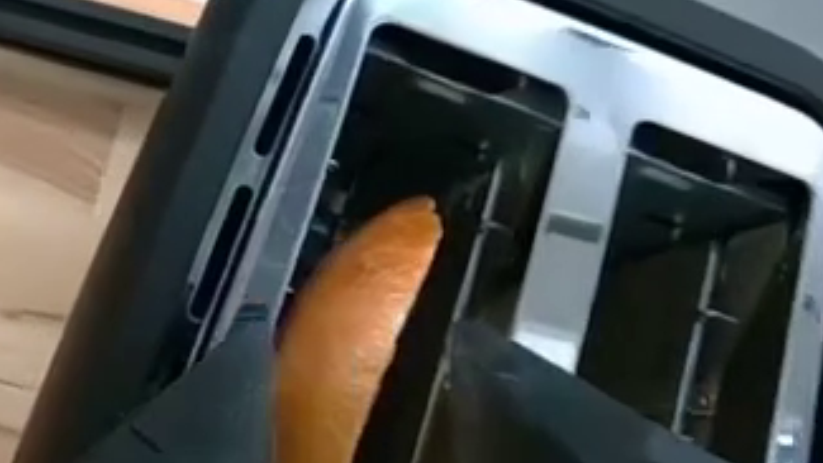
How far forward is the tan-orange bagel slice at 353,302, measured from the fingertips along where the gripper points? 16 mm
